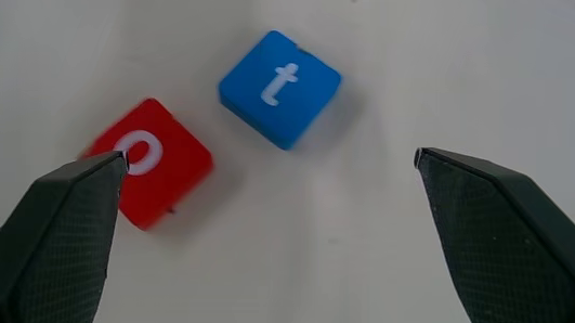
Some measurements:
Hey, how wide's the block @ (282, 86)? Answer in a sentence. The block @ (282, 86) is approximately 0.034 meters in width.
